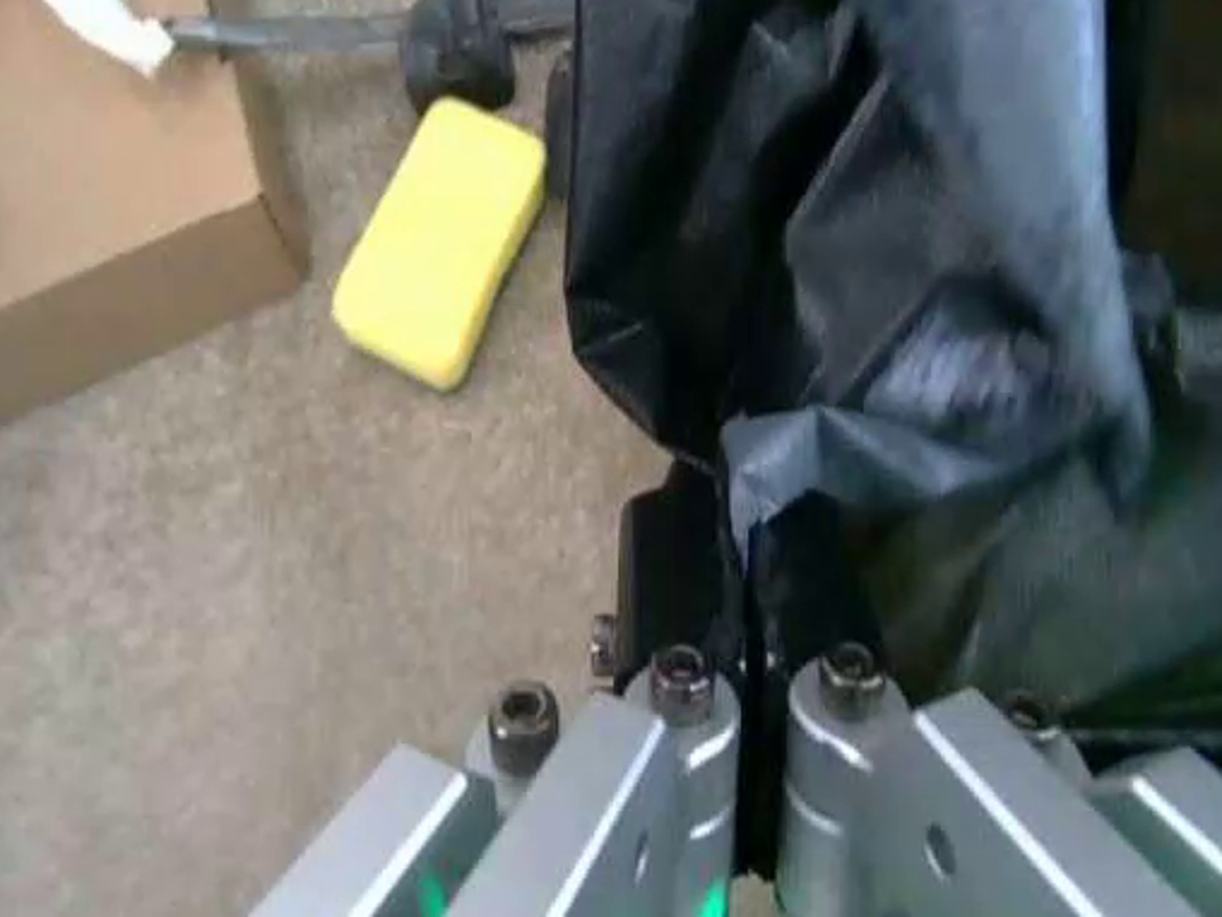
Prompt: narrower than 3.6 cm, the yellow sponge at 451,222?
[1] Yes [2] No
Response: [2] No

Prompt: Judging from the image, how far is the cardboard box at 114,205 from the yellow sponge at 451,222?
[1] 15.3 cm [2] 9.4 cm [3] 24.8 cm [4] 5.8 cm
Response: [1] 15.3 cm

